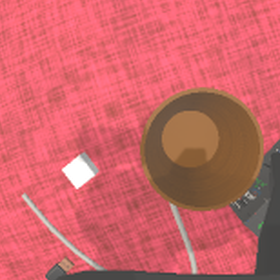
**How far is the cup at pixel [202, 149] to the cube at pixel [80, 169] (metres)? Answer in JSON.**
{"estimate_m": 0.115}

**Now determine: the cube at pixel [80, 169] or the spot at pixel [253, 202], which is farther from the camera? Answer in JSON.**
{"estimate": "cube at pixel [80, 169]"}

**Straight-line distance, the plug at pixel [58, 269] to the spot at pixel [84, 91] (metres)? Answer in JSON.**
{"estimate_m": 0.182}

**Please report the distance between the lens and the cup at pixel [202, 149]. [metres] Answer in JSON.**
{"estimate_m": 0.305}

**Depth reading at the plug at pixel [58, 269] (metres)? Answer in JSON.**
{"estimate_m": 0.319}

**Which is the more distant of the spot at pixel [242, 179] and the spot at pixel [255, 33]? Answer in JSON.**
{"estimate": "spot at pixel [255, 33]"}

